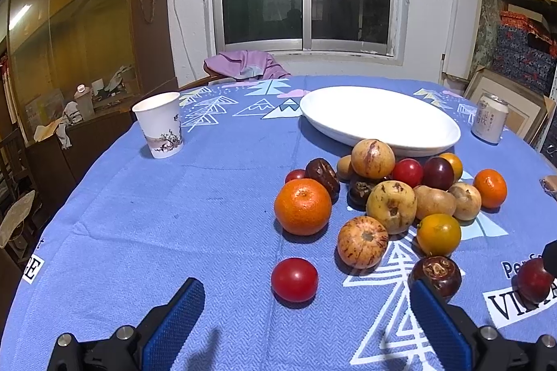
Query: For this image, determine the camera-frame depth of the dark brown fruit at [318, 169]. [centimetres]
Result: 23 centimetres
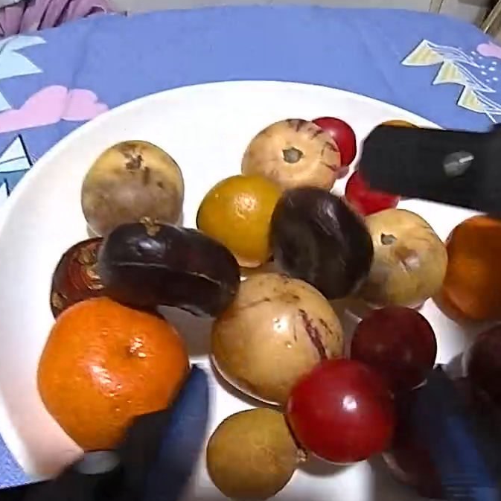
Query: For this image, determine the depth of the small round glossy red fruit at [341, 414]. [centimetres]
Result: 12 centimetres
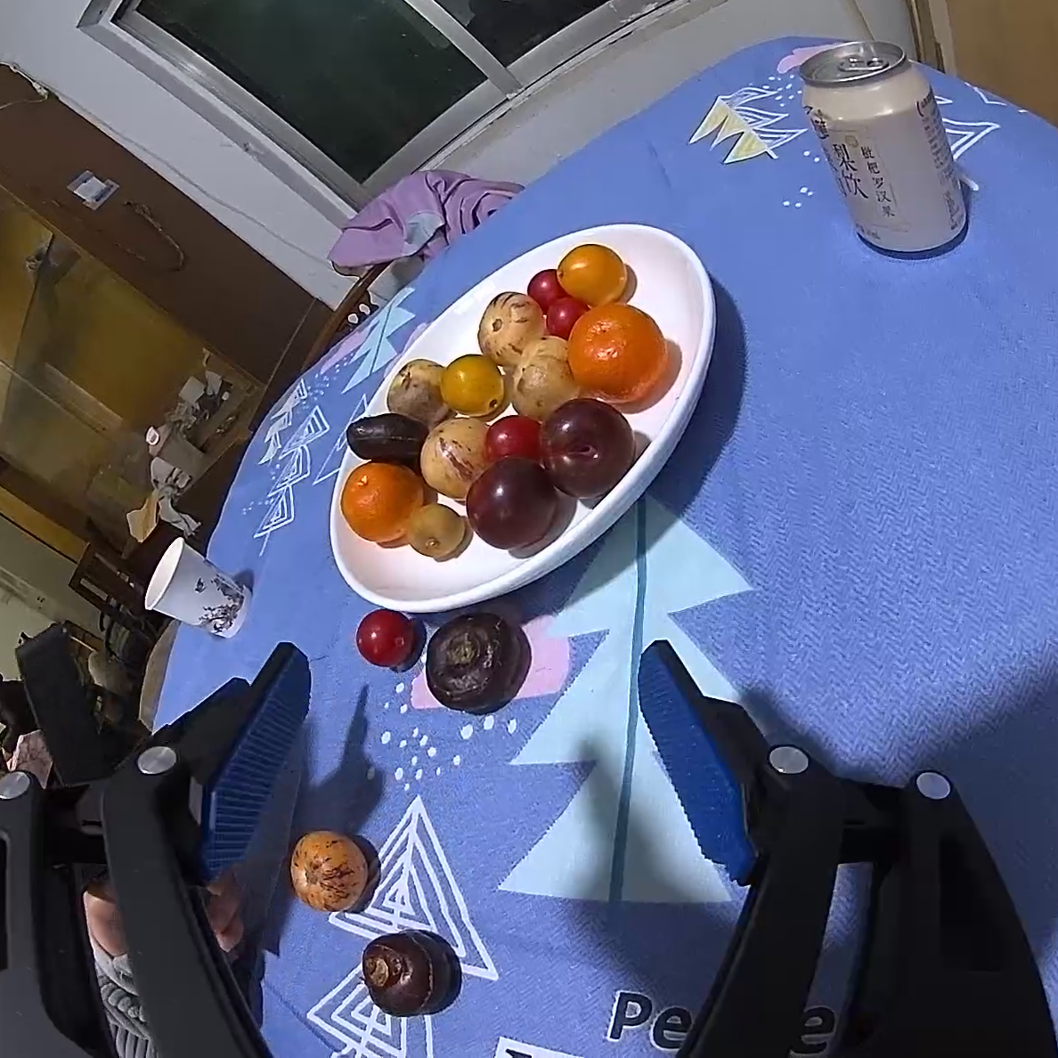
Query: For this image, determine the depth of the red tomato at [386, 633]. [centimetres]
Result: 26 centimetres
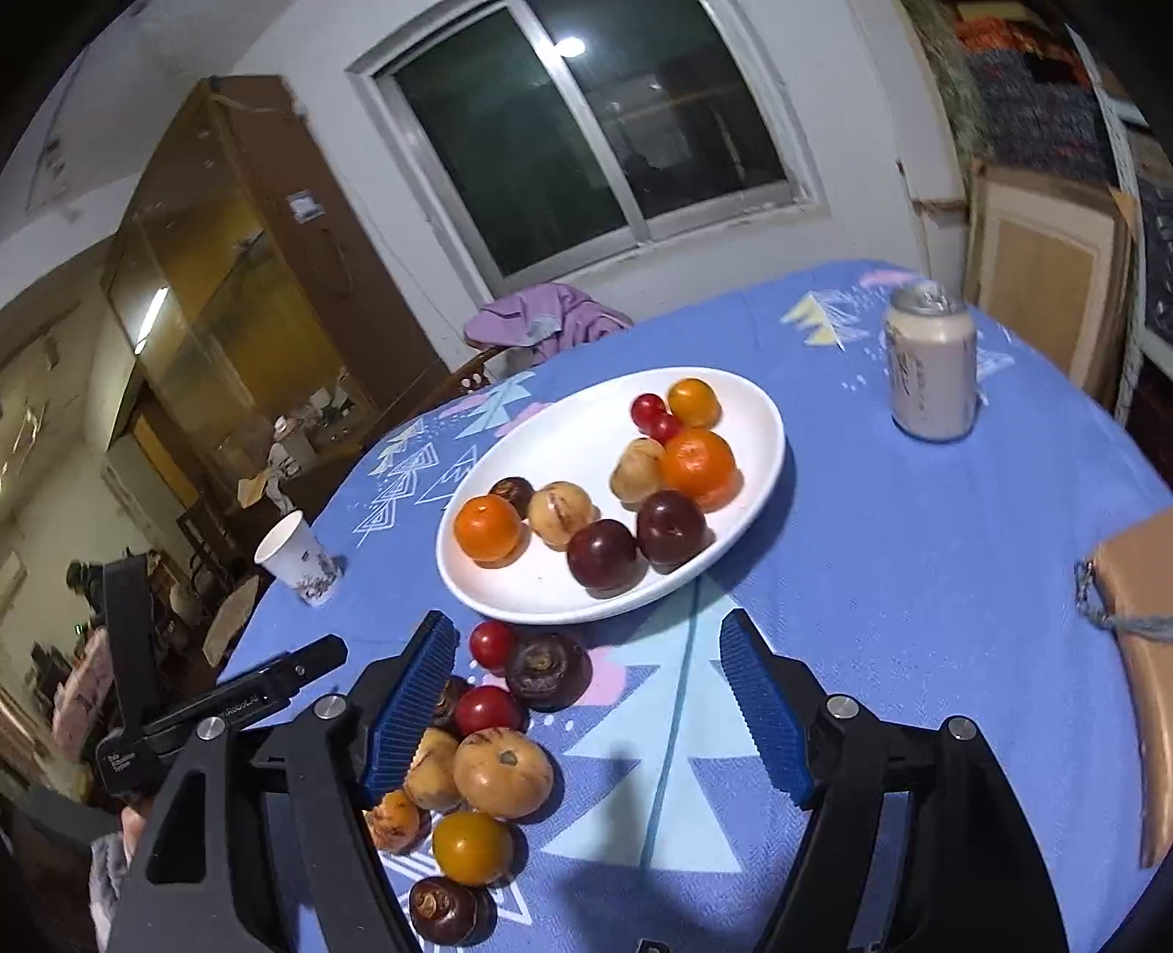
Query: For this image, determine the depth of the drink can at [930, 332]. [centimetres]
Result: 19 centimetres
